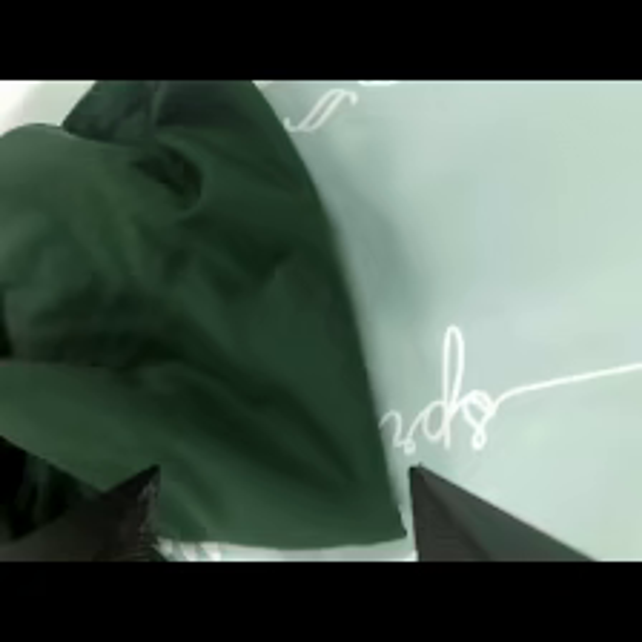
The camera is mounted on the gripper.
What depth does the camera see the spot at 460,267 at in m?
Roughly 0.230 metres.

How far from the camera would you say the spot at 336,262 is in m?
Roughly 0.257 metres.

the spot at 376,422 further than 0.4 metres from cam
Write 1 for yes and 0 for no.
0

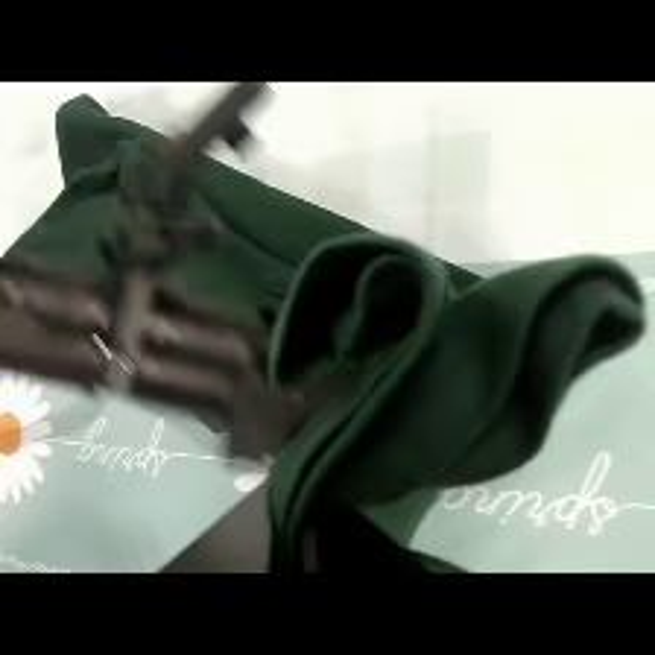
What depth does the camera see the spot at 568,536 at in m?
Roughly 0.373 metres.

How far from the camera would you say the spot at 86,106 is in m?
Roughly 0.541 metres.

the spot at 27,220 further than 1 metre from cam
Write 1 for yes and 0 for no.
0

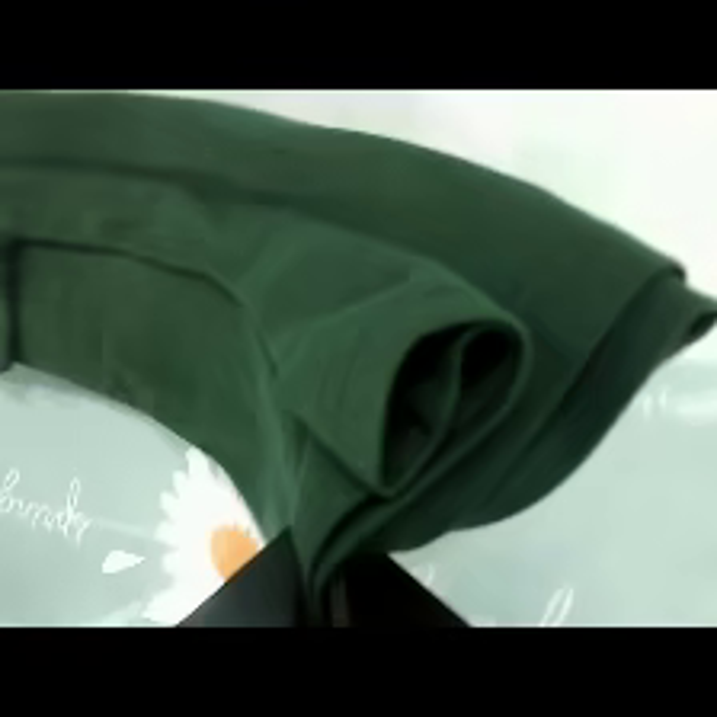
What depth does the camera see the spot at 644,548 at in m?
Roughly 0.310 metres.

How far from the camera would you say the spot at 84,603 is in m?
Roughly 0.518 metres.

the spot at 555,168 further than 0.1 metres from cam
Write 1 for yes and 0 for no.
1

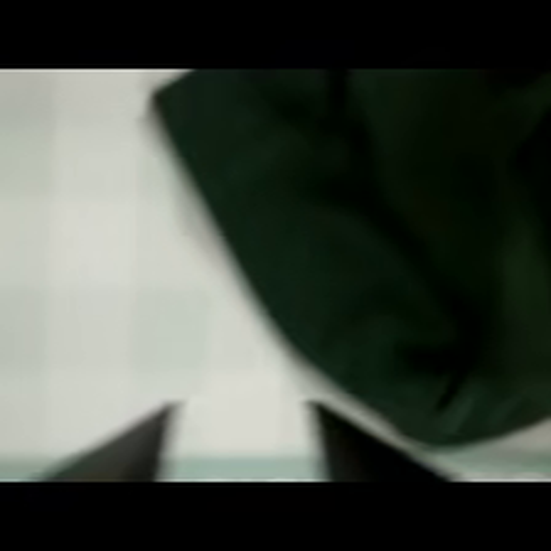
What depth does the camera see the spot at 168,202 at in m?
Roughly 0.289 metres.

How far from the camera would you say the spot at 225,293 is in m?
Roughly 0.297 metres.

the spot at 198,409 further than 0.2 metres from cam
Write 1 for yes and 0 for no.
1

